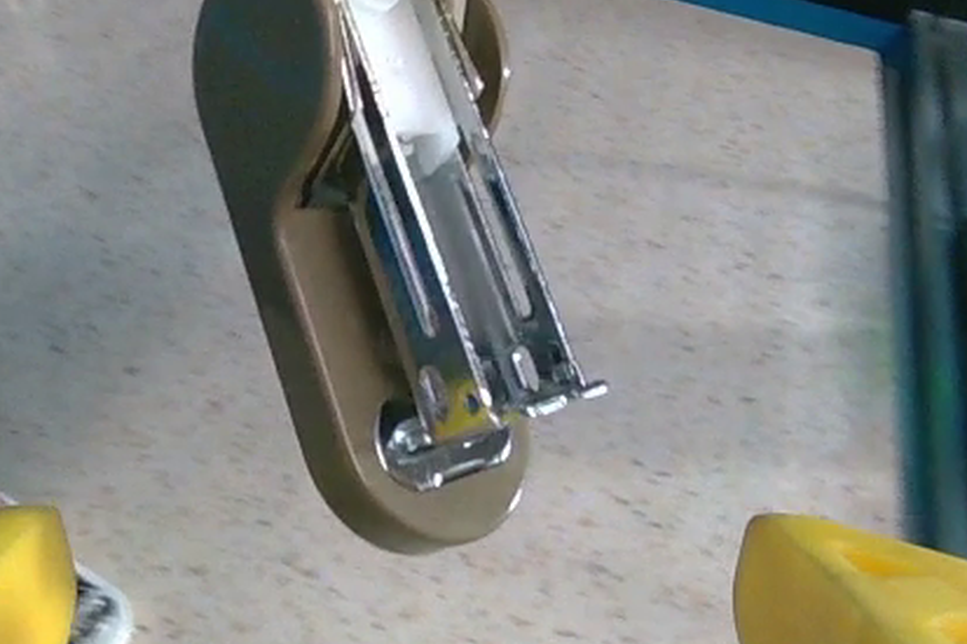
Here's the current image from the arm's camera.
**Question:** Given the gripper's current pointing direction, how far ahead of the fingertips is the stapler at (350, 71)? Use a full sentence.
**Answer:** For the fingertips to be even with the stapler at (350, 71), the arm must advance 0.8 inches.

